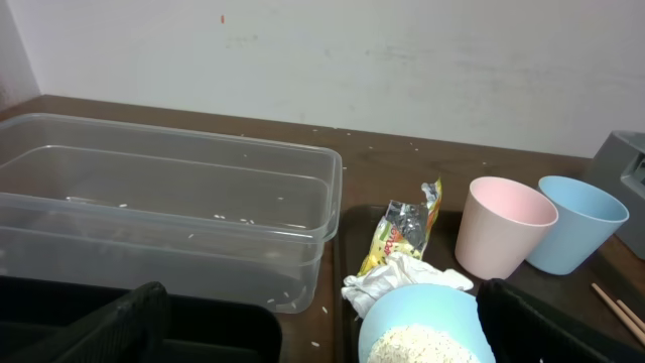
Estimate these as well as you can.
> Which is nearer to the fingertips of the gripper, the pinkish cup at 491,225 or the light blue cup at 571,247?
the pinkish cup
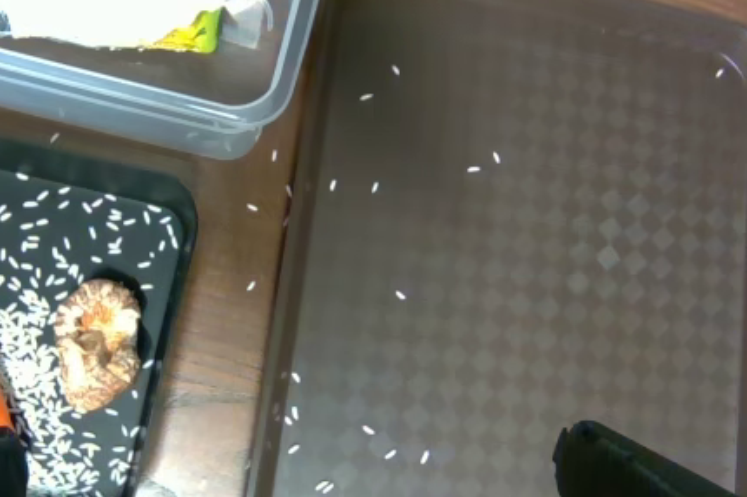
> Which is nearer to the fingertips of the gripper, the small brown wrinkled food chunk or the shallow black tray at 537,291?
the small brown wrinkled food chunk
